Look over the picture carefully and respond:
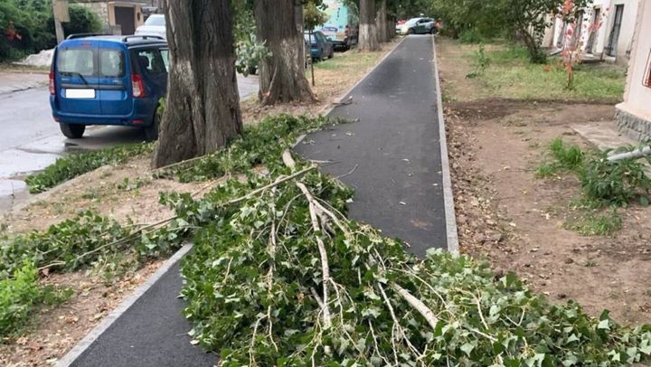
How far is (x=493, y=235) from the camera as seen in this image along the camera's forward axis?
5539 mm

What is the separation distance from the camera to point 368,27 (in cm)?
2970

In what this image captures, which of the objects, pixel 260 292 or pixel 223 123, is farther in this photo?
pixel 223 123

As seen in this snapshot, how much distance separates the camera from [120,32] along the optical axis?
3500 centimetres

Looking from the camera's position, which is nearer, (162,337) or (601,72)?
(162,337)

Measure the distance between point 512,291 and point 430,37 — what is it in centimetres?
4370

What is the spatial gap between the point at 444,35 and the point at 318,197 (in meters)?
43.2

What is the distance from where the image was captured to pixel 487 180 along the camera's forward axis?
24.3ft

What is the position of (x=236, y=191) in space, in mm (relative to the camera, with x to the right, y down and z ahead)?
(-896, 77, 5738)

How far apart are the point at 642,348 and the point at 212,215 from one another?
3620 millimetres

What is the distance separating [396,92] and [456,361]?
12285mm

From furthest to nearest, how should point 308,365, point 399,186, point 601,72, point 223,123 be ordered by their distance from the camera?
point 601,72 → point 223,123 → point 399,186 → point 308,365

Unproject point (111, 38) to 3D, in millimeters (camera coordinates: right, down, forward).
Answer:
(-3750, -2545, 10000)

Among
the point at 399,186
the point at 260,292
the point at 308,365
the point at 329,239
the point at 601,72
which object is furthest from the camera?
the point at 601,72

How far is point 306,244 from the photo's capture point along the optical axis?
4203mm

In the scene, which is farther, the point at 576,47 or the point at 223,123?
the point at 576,47

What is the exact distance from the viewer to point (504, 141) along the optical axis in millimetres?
9438

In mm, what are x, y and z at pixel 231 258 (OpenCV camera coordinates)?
(-666, 537, 4059)

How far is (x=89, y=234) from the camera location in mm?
5219

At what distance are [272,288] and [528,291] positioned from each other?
1.65 meters

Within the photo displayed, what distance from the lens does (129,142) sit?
10703mm

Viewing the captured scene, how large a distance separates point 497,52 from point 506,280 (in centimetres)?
2474

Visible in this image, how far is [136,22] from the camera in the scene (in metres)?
41.1
